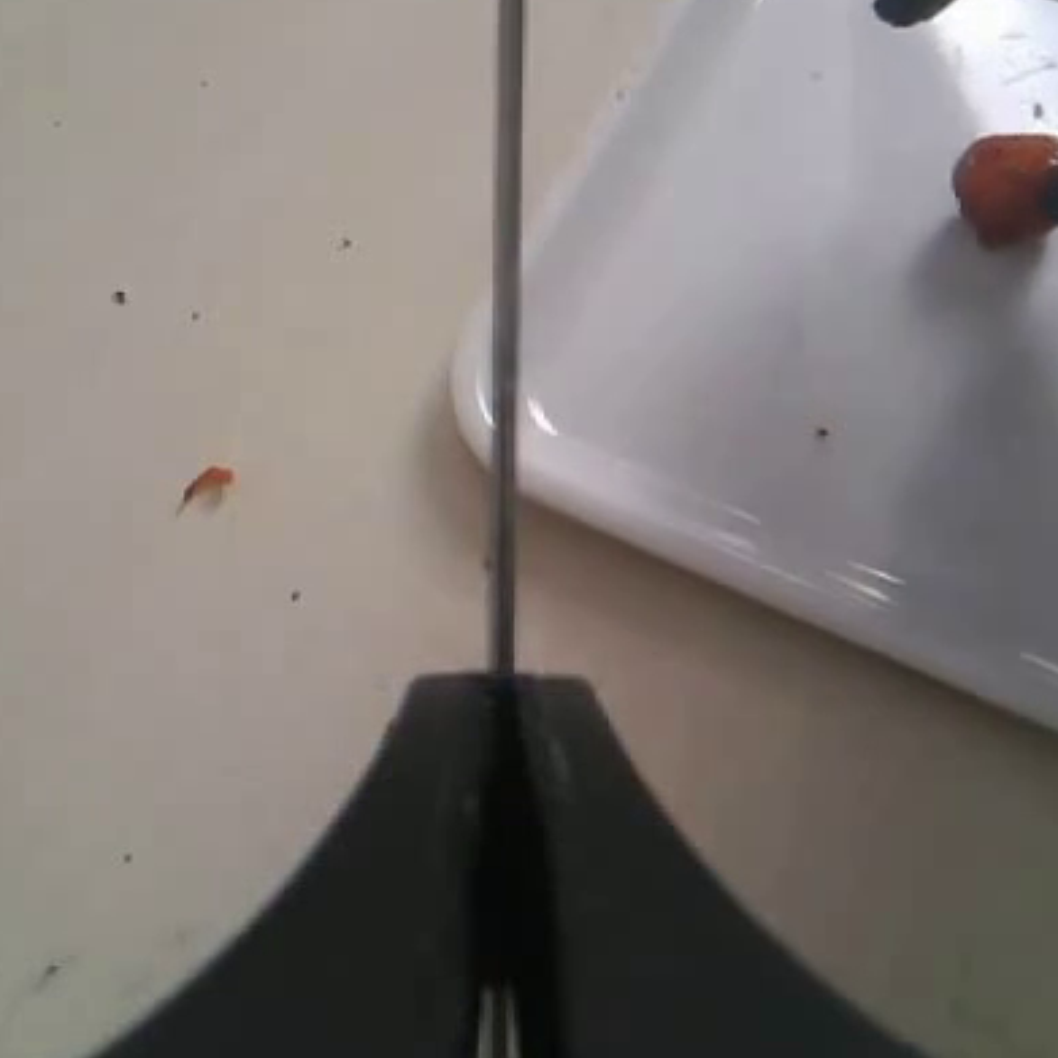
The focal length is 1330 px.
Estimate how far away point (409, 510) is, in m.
0.273
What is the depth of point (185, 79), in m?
0.343
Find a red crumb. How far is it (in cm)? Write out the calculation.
Position in the image: (1002, 179)
Edges: (1012, 136), (1012, 242)
Span in the image = 242 − 136 = 106 px
Real span ≈ 2.2 cm
Depth = focal length × real span ÷ span in the image = 1330 × 2.2 ÷ 106 = 27.6 cm
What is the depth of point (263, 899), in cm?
23.8
